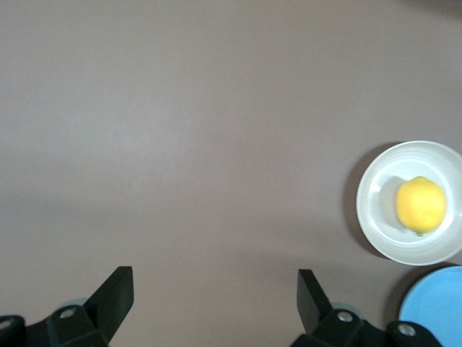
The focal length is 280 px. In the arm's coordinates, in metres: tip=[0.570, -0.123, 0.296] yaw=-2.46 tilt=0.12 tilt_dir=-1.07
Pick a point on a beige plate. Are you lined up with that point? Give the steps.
Beige plate: at (371, 217)
Where the gripper would land: (223, 220)
Gap right in the picture ~ 0.240 m
Gap up in the picture ~ 0.001 m
Picture right, in the arm's axes = (cos(yaw), sin(yaw)) = (cos(-2.46), sin(-2.46)) = (-0.777, -0.630)
Picture up, in the arm's axes = (-sin(yaw), cos(yaw)) = (0.630, -0.777)
Move = gap right * picture right + gap up * picture up = 0.240 * (-0.777, -0.630) + 0.001 * (0.630, -0.777) = (-0.186, -0.152) m
Target = tip + move = (0.570, -0.123) + (-0.186, -0.152) = (0.384, -0.275) m
Distance to move = sqrt((-0.186)**2 + (-0.152)**2) = 0.240 m
Lined up (within 0.02 m)? 0.240 >= 0.02, so no
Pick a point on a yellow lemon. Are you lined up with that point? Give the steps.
Yellow lemon: at (420, 205)
Where the gripper would land: (223, 220)
Gap right in the picture ~ 0.288 m
Gap up in the picture ~ 0.021 m
Picture right, in the arm's axes = (cos(yaw), sin(yaw)) = (cos(-2.46), sin(-2.46)) = (-0.777, -0.630)
Picture up, in the arm's axes = (-sin(yaw), cos(yaw)) = (0.630, -0.777)
Move = gap right * picture right + gap up * picture up = 0.288 * (-0.777, -0.630) + 0.021 * (0.630, -0.777) = (-0.211, -0.198) m
Target = tip + move = (0.570, -0.123) + (-0.211, -0.198) = (0.359, -0.321) m
Distance to move = sqrt((-0.211)**2 + (-0.198)**2) = 0.289 m
Lined up (within 0.02 m)? 0.289 >= 0.02, so no
